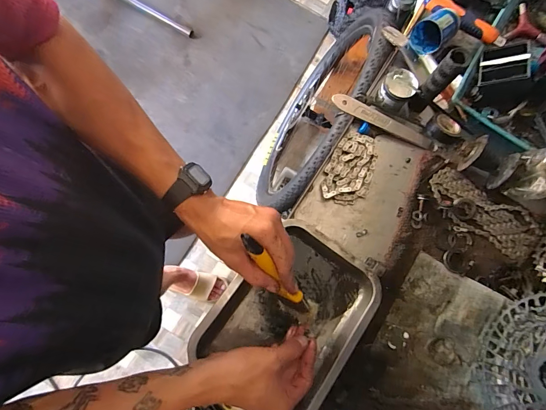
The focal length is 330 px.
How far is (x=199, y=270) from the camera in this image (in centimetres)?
136.8

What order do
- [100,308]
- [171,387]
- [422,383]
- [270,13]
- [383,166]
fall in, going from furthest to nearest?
[270,13]
[383,166]
[422,383]
[100,308]
[171,387]

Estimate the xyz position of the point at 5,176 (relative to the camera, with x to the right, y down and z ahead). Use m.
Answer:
(-0.208, -0.022, 0.255)

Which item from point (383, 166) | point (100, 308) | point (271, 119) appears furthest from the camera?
point (271, 119)

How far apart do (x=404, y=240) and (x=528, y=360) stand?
0.21 metres

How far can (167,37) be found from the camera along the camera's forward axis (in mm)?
1617

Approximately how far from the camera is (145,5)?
1627mm

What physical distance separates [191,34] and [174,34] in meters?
0.08

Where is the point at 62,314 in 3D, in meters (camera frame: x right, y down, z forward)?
(-0.209, 0.109, 0.327)

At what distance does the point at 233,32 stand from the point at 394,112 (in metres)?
1.33

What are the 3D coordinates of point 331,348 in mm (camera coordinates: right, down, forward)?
(87, 215, 493)

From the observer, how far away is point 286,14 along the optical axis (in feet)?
5.66

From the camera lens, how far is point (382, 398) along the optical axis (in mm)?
477

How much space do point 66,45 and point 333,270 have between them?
17.33 inches

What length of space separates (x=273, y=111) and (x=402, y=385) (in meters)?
1.31

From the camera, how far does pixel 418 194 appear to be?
1.782 ft

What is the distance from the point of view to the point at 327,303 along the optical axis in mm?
502

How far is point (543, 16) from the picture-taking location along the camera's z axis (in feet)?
2.02

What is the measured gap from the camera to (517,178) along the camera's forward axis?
51.5 cm

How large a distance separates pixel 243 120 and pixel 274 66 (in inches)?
12.89

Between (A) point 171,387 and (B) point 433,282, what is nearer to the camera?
(A) point 171,387

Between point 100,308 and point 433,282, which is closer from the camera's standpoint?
point 100,308

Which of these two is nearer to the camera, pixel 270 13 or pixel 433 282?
pixel 433 282
